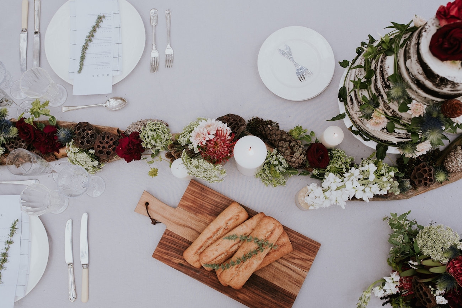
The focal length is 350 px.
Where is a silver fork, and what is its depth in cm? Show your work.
Pixel: (154, 49)
Edge pixels: (153, 9), (155, 72)
Span in pixels = √((155 - 153)² + (72 - 9)²) = 63 px
True span ≈ 17.5 cm
Distance = focal length × true span / span in pixels = 350 × 17.5 / 63 = 97.2 cm
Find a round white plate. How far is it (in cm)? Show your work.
Pixel: (37, 252)
Edge pixels: (27, 293), (39, 218)
Span in pixels = √((39 - 27)² + (293 - 218)²) = 76 px
True span ≈ 20.4 cm
Distance = focal length × true span / span in pixels = 350 × 20.4 / 76 = 93.9 cm
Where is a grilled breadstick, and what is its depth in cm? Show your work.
Pixel: (254, 261)
Edge pixels: (228, 284), (276, 221)
Span in pixels = √((276 - 228)² + (284 - 221)²) = 79 px
True span ≈ 19.9 cm
Distance = focal length × true span / span in pixels = 350 × 19.9 / 79 = 88.2 cm
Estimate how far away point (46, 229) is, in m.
0.978
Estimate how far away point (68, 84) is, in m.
0.993
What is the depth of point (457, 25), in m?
0.570
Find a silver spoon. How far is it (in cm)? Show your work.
Pixel: (107, 104)
Edge pixels: (61, 109), (126, 102)
Span in pixels = √((126 - 61)² + (109 - 102)²) = 65 px
True span ≈ 17.9 cm
Distance = focal length × true span / span in pixels = 350 × 17.9 / 65 = 96.4 cm
